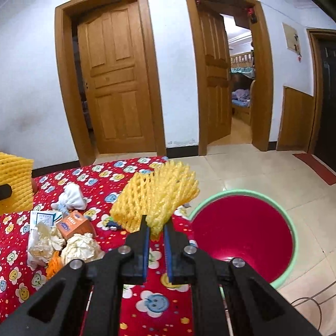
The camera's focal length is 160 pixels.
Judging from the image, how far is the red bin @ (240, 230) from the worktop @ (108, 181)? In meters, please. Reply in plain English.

The direct distance between the red bin @ (240, 230) and the worktop @ (108, 181) works out to 0.376 meters.

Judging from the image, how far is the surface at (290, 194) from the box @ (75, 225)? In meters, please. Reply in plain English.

The direct distance between the surface at (290, 194) and the box @ (75, 225) works out to 1.502 meters.

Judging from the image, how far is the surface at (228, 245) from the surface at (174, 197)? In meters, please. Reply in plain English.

The direct distance between the surface at (228, 245) and the surface at (174, 197) works out to 0.397 meters.

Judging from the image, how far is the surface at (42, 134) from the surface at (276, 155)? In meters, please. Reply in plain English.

The direct distance between the surface at (42, 134) and the surface at (276, 155) works out to 2.856 meters.

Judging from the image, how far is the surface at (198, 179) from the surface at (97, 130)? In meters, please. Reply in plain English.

The direct distance between the surface at (198, 179) and the surface at (97, 130) works out to 1.359 meters.

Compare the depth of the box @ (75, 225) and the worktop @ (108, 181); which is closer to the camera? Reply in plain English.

Of the box @ (75, 225) and the worktop @ (108, 181), nearest the camera position is the box.

